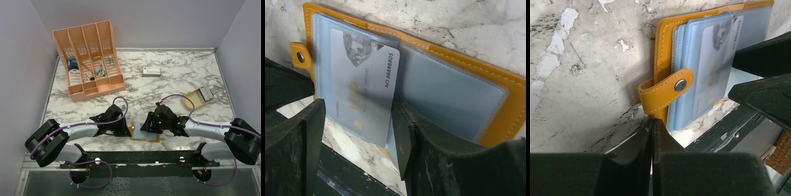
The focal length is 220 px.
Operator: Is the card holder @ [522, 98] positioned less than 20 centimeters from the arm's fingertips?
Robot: Yes.
